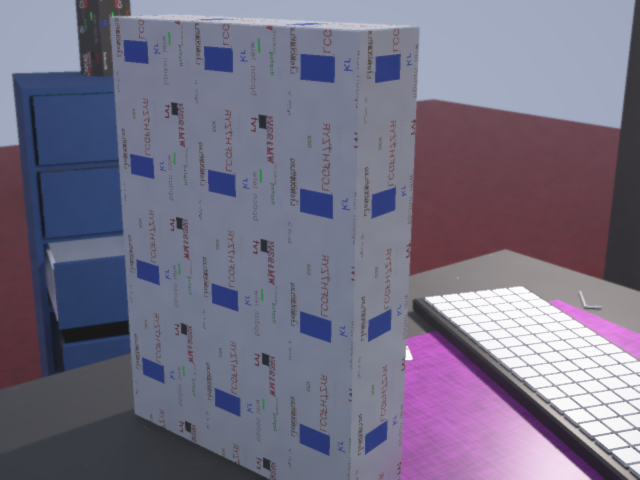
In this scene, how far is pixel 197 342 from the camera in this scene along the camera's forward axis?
586mm

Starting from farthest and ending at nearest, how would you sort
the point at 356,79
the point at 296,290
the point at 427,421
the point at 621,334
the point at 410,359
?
the point at 621,334 > the point at 410,359 > the point at 427,421 > the point at 296,290 > the point at 356,79

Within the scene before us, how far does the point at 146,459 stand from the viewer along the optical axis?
0.596 m

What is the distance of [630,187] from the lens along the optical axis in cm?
244.5

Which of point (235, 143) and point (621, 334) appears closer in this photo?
point (235, 143)

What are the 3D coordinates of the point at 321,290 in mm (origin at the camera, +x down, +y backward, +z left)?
(30, -502, -1)

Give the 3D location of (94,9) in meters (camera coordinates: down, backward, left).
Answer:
(-0.467, -1.713, 0.457)

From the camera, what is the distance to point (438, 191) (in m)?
3.874

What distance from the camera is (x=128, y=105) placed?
57.5 cm

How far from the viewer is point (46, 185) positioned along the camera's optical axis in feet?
5.272

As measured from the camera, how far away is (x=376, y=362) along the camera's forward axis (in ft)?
1.707

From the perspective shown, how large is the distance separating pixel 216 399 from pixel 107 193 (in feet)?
3.742

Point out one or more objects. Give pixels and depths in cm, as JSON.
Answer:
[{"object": "box", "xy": [269, 235], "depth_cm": 51.9}]

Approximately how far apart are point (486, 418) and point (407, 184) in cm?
23.7

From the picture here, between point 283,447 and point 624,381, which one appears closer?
point 283,447

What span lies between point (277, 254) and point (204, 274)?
7.1cm

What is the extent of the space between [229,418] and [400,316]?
0.145 metres

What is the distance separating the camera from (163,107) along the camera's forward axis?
553 mm
